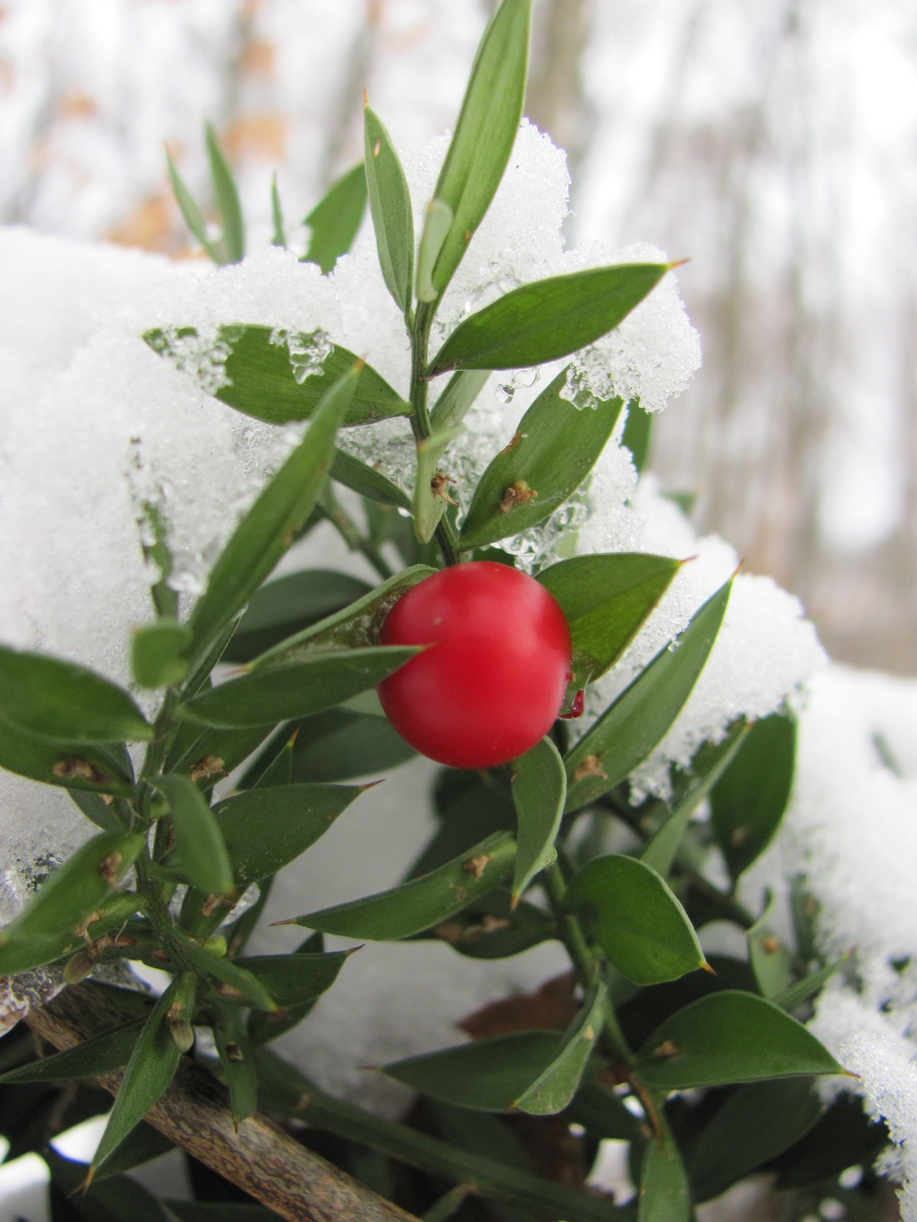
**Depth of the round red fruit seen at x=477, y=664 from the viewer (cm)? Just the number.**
6.5

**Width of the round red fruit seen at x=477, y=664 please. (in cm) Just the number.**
1.2

